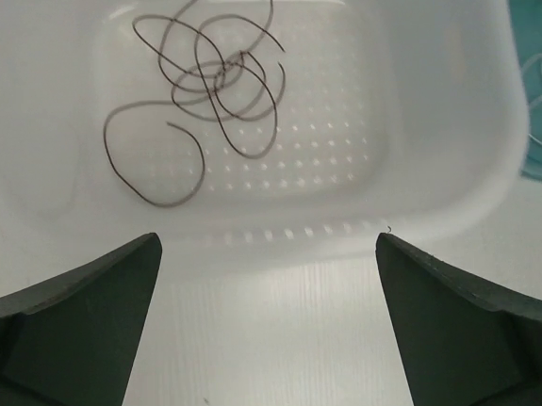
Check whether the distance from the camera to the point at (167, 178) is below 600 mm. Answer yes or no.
Yes.
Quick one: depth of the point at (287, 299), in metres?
0.358 m.
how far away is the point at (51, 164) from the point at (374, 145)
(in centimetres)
29.8 cm.
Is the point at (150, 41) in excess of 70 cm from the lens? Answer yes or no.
No.
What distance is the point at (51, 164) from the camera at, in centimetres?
30.0 cm.
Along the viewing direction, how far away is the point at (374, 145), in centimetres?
37.9 cm.
